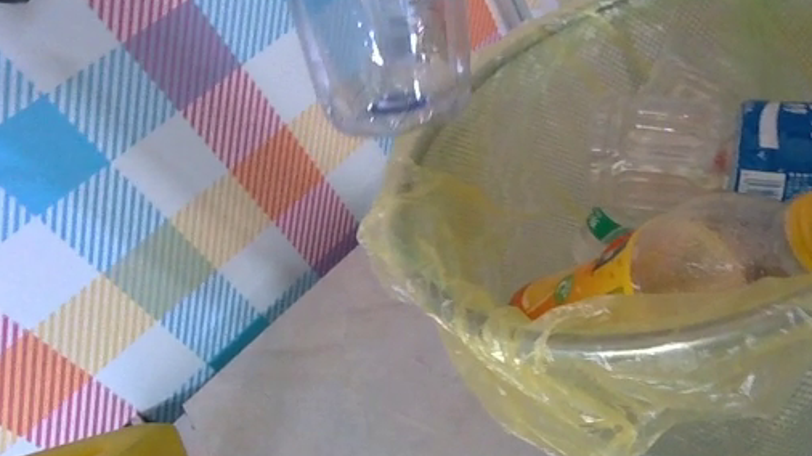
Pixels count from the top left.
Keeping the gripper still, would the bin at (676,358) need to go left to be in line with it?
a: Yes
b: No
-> a
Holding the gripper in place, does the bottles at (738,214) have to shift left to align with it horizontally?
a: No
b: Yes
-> b
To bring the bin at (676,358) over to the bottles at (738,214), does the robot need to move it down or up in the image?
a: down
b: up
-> b
